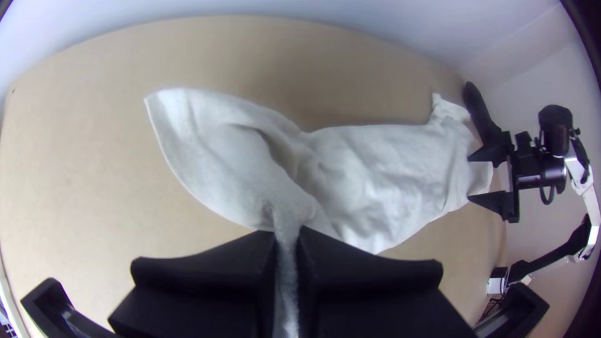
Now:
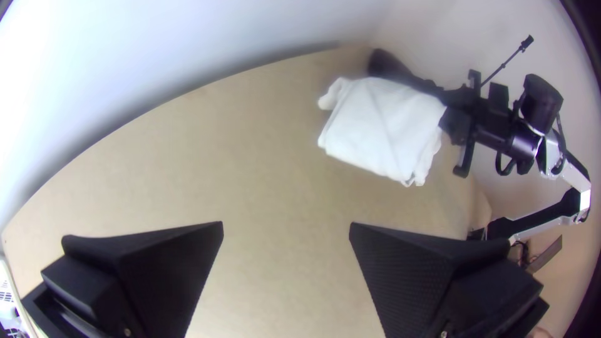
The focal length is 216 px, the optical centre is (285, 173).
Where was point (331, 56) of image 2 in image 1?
[442, 69]
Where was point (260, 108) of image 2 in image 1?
[405, 78]
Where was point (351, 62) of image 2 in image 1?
[453, 82]
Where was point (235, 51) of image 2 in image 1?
[375, 21]
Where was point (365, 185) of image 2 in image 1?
hidden
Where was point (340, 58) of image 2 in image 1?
[447, 74]
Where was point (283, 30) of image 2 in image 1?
[413, 27]
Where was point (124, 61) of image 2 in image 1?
out of view
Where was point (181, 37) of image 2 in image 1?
out of view
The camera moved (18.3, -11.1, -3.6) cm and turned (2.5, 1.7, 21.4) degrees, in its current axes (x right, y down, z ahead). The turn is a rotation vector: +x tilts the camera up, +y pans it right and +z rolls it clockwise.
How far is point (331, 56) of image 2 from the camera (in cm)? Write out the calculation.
In image 1: (442, 69)
Lens distortion: too large to triangulate
Depth by eye ≈ 51.7 cm
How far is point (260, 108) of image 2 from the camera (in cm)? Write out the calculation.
In image 1: (405, 78)
Lens distortion: too large to triangulate
Depth by eye ≈ 38.1 cm
